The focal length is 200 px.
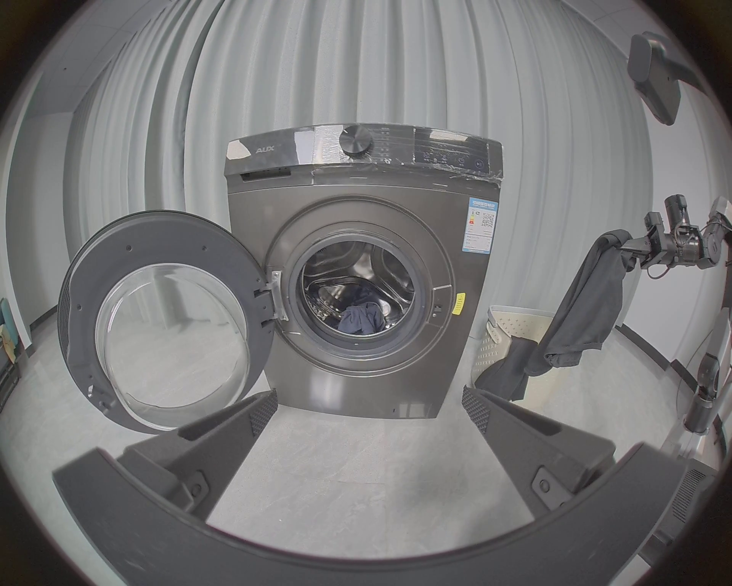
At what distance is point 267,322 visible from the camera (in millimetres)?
434

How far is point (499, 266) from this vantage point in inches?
34.93

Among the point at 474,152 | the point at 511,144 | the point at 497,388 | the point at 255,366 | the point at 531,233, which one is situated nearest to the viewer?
the point at 474,152

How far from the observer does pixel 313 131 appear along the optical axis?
0.312m

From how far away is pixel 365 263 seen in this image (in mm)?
708

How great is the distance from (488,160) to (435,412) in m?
0.744

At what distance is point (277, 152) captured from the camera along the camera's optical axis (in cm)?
32.3

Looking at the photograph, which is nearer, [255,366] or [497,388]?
[255,366]

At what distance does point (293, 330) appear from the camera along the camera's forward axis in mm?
506

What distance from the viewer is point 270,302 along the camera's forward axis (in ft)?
1.387

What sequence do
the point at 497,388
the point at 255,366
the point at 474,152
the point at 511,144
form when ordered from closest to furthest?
the point at 474,152, the point at 255,366, the point at 497,388, the point at 511,144

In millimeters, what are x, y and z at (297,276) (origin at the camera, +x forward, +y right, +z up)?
(436, -157, 35)

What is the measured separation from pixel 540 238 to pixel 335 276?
112.0cm

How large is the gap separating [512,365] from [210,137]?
1.588 metres

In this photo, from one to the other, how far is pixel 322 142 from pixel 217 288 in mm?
341

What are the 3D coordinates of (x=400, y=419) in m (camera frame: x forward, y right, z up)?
(0.630, 0.125, -0.465)

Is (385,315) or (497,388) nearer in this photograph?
(497,388)

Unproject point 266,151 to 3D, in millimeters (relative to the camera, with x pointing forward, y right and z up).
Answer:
(323, -202, 284)

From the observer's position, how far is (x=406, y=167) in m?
0.322

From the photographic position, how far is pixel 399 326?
531mm

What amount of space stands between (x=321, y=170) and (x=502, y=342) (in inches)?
27.98

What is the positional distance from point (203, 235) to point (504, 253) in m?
1.137

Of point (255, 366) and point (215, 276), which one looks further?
point (255, 366)
